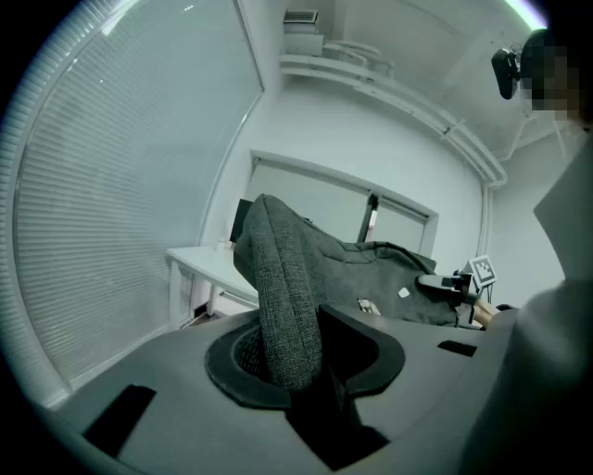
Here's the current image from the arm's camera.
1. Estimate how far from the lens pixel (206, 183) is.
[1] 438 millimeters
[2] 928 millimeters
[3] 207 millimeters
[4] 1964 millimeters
[2]
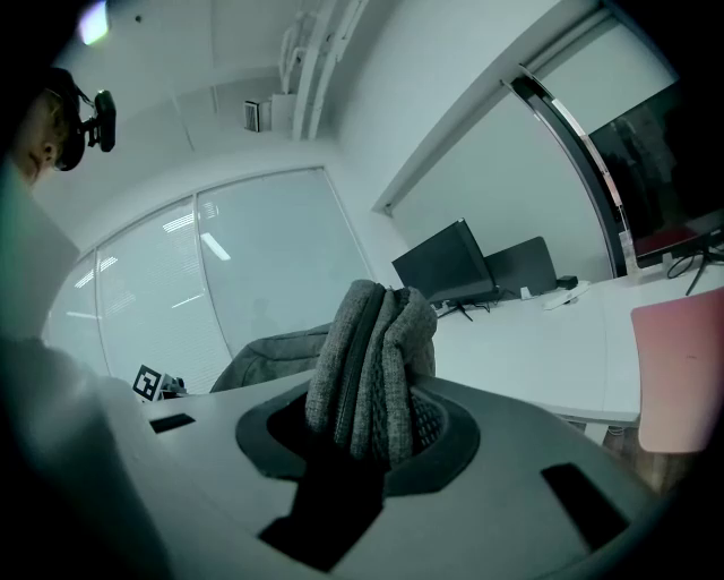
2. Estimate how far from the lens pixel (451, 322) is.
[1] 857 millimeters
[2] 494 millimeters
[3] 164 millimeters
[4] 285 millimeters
[1]
